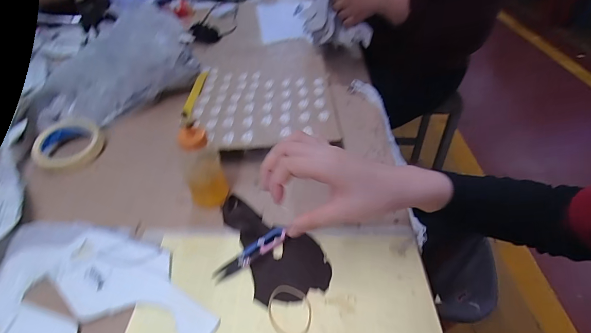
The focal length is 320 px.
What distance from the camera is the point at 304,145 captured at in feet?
0.985

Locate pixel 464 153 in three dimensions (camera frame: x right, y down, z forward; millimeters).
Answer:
(928, -72, 1753)

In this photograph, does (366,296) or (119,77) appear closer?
(366,296)

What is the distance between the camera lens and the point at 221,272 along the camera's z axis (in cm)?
36.8

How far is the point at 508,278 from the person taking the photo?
40.23 inches

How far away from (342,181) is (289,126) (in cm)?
23.4

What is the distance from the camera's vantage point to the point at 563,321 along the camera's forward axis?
3.090 feet

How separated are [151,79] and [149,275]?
1.290 feet

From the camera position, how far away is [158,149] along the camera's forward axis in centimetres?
53.2

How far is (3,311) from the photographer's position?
13.34 inches

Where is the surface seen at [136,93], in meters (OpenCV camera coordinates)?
(-0.304, -0.141, 0.612)

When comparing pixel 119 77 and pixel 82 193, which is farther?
pixel 119 77

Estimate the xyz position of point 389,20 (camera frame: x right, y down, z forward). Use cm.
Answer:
(21.8, -33.8, 74.1)

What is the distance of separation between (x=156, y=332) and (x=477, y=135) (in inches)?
71.68

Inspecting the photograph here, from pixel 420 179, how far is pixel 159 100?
1.782ft

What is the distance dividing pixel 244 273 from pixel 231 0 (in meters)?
1.230

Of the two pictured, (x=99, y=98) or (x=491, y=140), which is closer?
(x=99, y=98)

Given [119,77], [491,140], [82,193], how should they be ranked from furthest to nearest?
[491,140]
[119,77]
[82,193]

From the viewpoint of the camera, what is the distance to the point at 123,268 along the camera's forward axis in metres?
0.371

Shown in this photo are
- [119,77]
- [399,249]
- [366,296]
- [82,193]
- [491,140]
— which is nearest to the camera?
[366,296]

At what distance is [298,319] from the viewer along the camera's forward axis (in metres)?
0.323

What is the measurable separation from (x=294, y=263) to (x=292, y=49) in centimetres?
73.0

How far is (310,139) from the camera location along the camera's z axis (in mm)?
308
